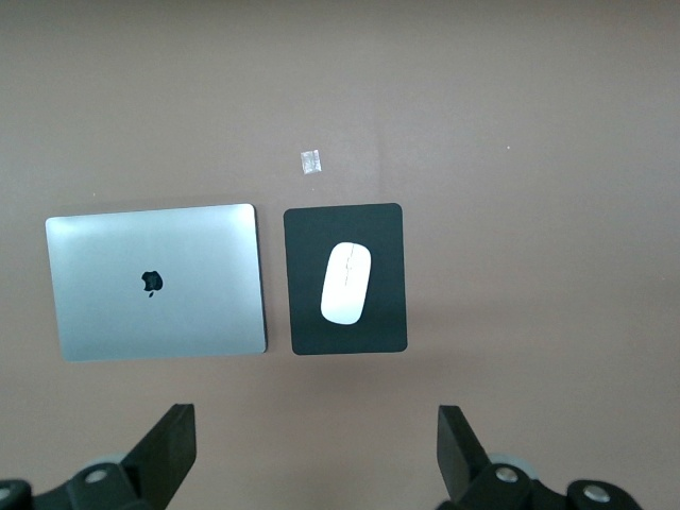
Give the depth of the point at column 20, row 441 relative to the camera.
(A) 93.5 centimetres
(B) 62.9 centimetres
(B)
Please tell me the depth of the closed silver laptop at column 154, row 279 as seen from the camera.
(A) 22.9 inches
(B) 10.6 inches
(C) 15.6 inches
(A)
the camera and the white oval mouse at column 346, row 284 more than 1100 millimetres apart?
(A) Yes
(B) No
(B)
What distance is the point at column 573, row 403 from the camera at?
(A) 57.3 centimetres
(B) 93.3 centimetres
(A)
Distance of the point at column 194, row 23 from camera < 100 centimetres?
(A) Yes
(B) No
(A)
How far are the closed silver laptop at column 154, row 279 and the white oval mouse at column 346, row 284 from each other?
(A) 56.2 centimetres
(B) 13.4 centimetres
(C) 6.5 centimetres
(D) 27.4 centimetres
(D)
